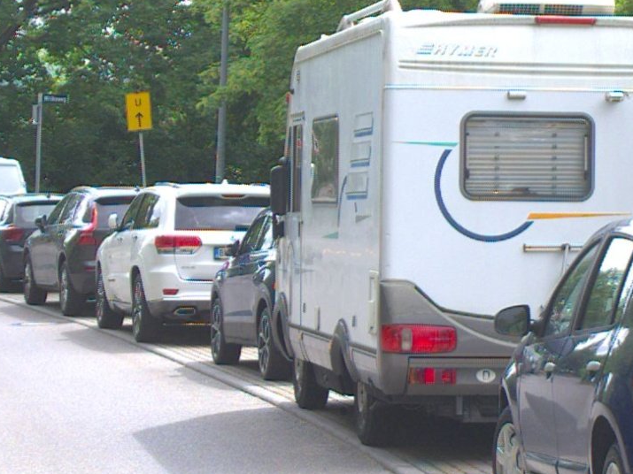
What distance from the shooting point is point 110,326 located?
3692 centimetres

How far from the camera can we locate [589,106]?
18.2 meters

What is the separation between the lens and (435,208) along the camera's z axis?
18152 mm

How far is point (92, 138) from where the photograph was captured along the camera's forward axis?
78.5 meters

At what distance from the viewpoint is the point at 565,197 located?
18386mm

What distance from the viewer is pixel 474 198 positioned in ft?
59.6

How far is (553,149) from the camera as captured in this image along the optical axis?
18269mm
